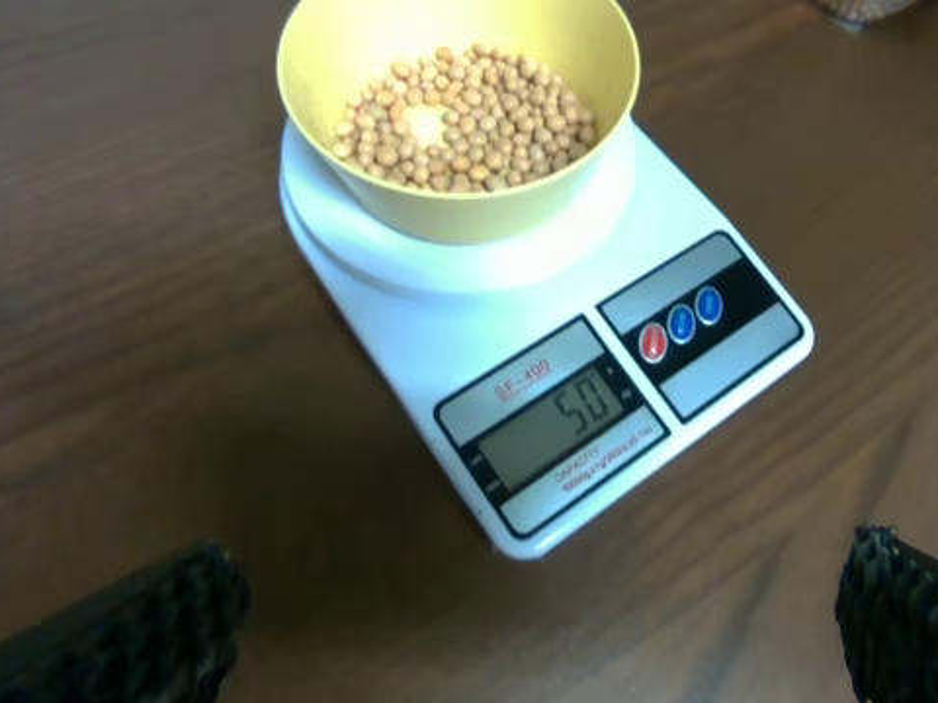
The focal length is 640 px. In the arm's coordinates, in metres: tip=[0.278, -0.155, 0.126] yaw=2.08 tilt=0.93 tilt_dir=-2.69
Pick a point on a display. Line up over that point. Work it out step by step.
Display: at (565, 418)
Going straight down, the gripper lands at: (512, 631)
Gap right in the image: about 0.016 m
Gap up in the image: about 0.069 m
Image right, in the arm's axes = (cos(yaw), sin(yaw)) = (cos(2.08), sin(2.08)) = (-0.487, 0.873)
Image up, in the arm's axes = (-sin(yaw), cos(yaw)) = (-0.873, -0.487)
Move = gap right * image right + gap up * image up = 0.016 * (-0.487, 0.873) + 0.069 * (-0.873, -0.487) = (-0.068, -0.020) m
Target = tip + move = (0.278, -0.155) + (-0.068, -0.020) = (0.210, -0.175) m
Length of the move = sqrt((-0.068)^2 + (-0.020)^2) = 0.071 m
Lined up to begin with (within 0.02 m)? 0.071 >= 0.02, so no
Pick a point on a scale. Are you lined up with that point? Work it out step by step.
Scale: at (573, 340)
Going straight down, the gripper lands at: (512, 631)
Gap right in the image: about 0.018 m
Gap up in the image: about 0.099 m
Image right, in the arm's axes = (cos(yaw), sin(yaw)) = (cos(2.08), sin(2.08)) = (-0.487, 0.873)
Image up, in the arm's axes = (-sin(yaw), cos(yaw)) = (-0.873, -0.487)
Move = gap right * image right + gap up * image up = 0.018 * (-0.487, 0.873) + 0.099 * (-0.873, -0.487) = (-0.095, -0.032) m
Target = tip + move = (0.278, -0.155) + (-0.095, -0.032) = (0.183, -0.187) m
Length of the move = sqrt((-0.095)^2 + (-0.032)^2) = 0.100 m
Lined up (within 0.02 m)? 0.100 >= 0.02, so no
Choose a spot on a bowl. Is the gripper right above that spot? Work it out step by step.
Bowl: at (348, 38)
Going straight down, the gripper lands at: (512, 631)
Gap right in the image: about -0.069 m
Gap up in the image: about 0.194 m
Image right, in the arm's axes = (cos(yaw), sin(yaw)) = (cos(2.08), sin(2.08)) = (-0.487, 0.873)
Image up, in the arm's axes = (-sin(yaw), cos(yaw)) = (-0.873, -0.487)
Move = gap right * image right + gap up * image up = -0.069 * (-0.487, 0.873) + 0.194 * (-0.873, -0.487) = (-0.136, -0.155) m
Target = tip + move = (0.278, -0.155) + (-0.136, -0.155) = (0.142, -0.310) m
Length of the move = sqrt((-0.136)^2 + (-0.155)^2) = 0.206 m
Lined up (within 0.02 m)? 0.206 >= 0.02, so no
